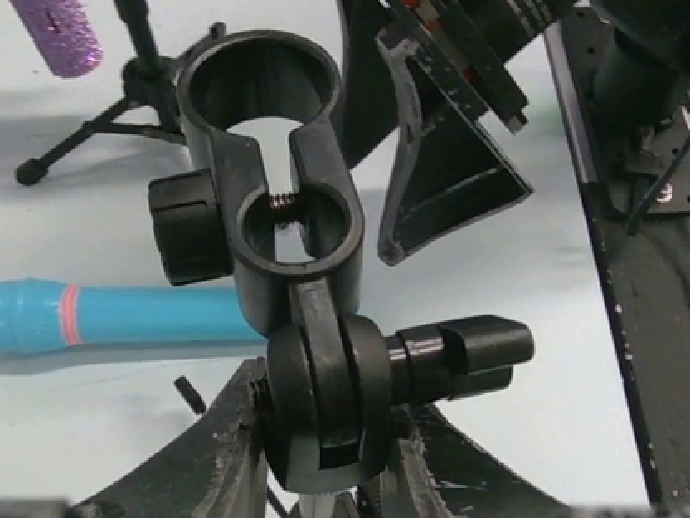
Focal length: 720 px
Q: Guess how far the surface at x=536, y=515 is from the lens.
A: 2.8 inches
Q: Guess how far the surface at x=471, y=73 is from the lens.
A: 12.5 inches
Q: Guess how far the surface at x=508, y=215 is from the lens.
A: 19.4 inches
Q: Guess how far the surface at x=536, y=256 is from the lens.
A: 18.8 inches
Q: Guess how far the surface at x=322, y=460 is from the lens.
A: 4.4 inches
